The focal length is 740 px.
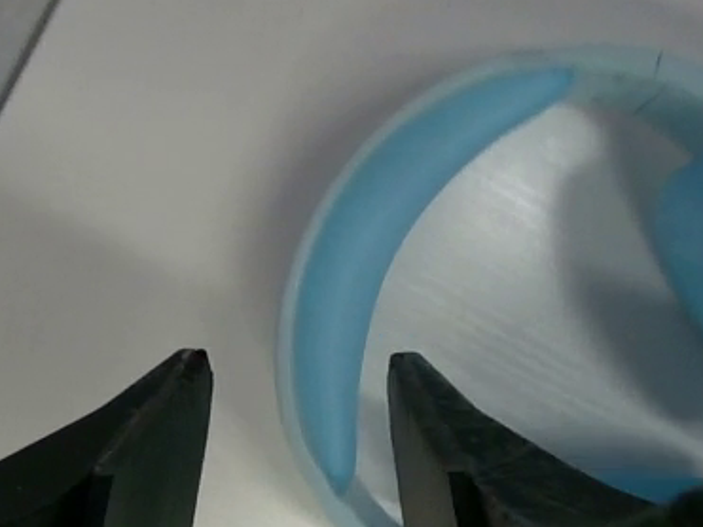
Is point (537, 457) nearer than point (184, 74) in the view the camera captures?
Yes

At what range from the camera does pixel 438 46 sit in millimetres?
256

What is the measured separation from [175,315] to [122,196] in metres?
0.04

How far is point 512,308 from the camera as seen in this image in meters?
0.27

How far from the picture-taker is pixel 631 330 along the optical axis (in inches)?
10.60

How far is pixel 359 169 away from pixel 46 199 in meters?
0.11

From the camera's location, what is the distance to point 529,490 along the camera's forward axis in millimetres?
79

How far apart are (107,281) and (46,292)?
0.02 metres

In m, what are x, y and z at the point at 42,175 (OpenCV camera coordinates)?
(-0.106, -0.030, 0.250)

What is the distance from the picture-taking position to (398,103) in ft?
0.84

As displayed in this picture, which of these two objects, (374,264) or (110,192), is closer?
(374,264)

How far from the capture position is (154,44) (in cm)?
24.9

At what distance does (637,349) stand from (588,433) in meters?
0.04

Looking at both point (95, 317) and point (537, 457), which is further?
point (95, 317)

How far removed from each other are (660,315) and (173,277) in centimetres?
17.4

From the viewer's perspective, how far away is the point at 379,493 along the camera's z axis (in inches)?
10.56

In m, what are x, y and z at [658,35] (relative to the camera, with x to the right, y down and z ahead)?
(0.106, -0.079, 0.261)

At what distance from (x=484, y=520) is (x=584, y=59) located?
0.614ft

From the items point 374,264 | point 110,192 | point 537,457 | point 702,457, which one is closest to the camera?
point 537,457

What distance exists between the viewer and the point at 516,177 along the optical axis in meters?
0.26

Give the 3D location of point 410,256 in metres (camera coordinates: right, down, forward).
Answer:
(0.020, -0.002, 0.261)

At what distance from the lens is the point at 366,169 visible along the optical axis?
22.6 cm

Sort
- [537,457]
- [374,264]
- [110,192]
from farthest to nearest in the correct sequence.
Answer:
[110,192], [374,264], [537,457]
